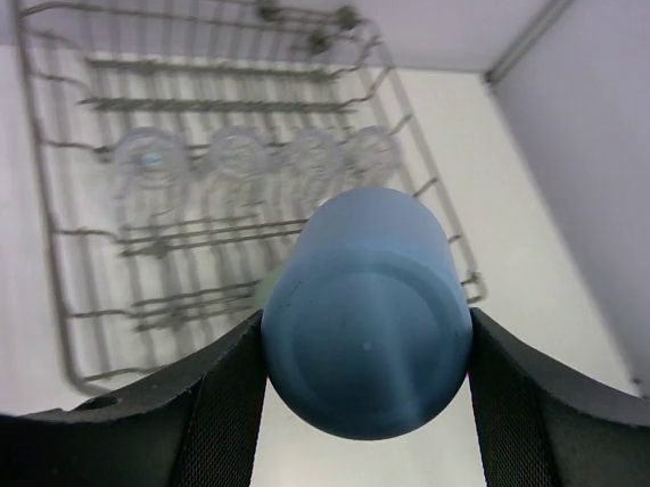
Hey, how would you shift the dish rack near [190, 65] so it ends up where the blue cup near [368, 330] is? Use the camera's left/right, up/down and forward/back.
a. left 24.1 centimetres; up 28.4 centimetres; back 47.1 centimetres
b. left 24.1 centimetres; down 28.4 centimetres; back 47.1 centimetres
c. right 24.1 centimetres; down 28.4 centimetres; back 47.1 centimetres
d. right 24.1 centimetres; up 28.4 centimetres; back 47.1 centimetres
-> c
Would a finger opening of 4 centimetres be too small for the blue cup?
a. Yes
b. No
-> a
